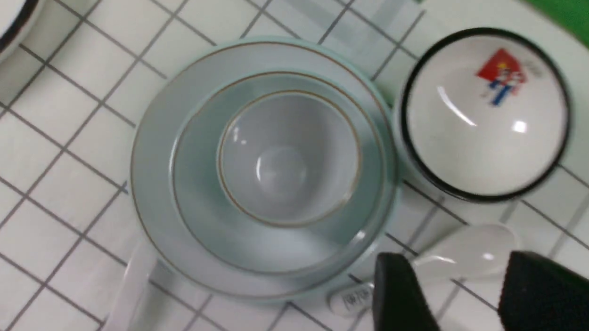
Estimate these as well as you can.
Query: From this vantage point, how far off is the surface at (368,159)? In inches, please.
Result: 10.8 inches or so.
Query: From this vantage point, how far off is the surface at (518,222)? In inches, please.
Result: 11.7 inches or so.
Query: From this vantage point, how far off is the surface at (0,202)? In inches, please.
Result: 11.0 inches or so.
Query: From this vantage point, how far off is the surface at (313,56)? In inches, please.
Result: 11.0 inches or so.
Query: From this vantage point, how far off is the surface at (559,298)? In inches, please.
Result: 3.4 inches or so.
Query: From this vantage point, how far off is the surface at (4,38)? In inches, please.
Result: 10.5 inches or so.
